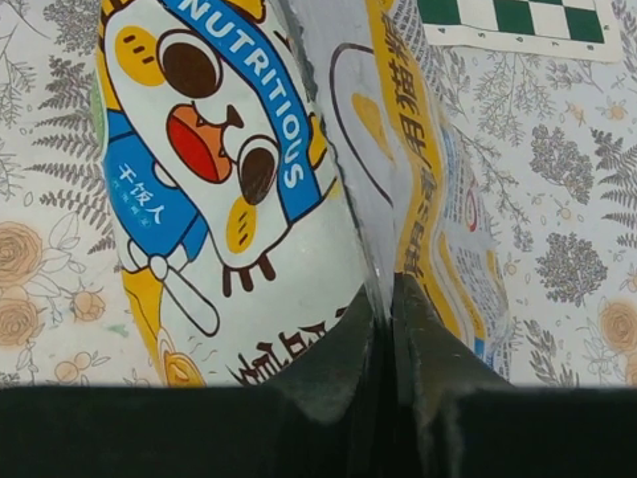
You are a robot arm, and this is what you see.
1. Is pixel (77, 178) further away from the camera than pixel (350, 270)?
yes
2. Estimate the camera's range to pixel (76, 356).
approx. 356 mm
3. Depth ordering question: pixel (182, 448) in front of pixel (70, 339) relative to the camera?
yes
